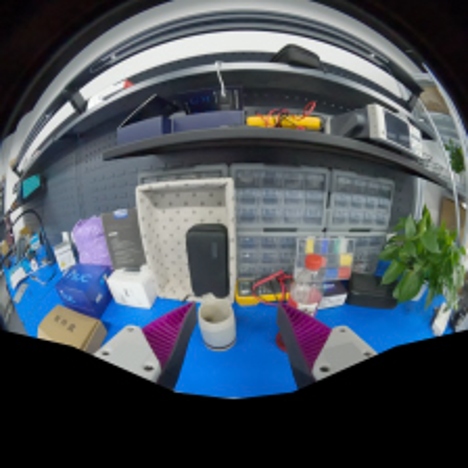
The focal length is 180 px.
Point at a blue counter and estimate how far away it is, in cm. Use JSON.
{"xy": [241, 360], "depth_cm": 42.6}
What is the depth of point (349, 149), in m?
0.40
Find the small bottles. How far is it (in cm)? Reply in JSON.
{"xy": [306, 293], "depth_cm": 38.8}
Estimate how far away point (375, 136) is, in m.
0.32
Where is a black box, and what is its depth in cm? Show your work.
Location: (207, 260)
Edge pixels: (189, 262), (227, 260)
Apparent span = √((227 - 189)² + (262 - 260)²) = 38 px
Actual span ≈ 13.0 cm
Depth = focal length · actual span / apparent span = 180 · 13.0 / 38 = 61.6 cm
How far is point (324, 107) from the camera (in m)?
0.61
